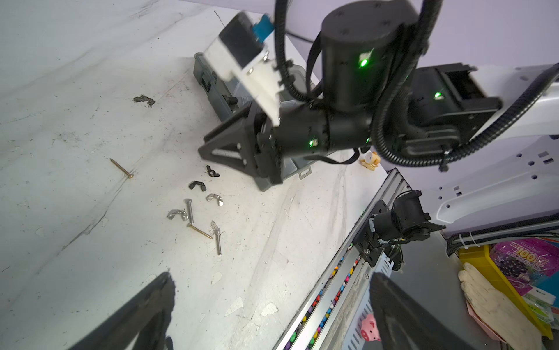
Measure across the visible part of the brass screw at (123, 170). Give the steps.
Physical size: about 3.8 cm
Edges: (110, 160), (132, 177)
Apparent size = sqrt((132 - 110)^2 + (177 - 160)^2) = 28 px
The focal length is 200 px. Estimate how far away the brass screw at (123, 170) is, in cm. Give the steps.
Distance = focal length * physical size / apparent size = 200 * 3.8 / 28 = 27.1 cm
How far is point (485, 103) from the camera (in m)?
0.170
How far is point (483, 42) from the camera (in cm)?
49.4
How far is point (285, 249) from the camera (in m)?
0.365
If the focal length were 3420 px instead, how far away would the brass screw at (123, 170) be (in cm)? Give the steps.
Distance = focal length * physical size / apparent size = 3420 * 3.8 / 28 = 464.1 cm
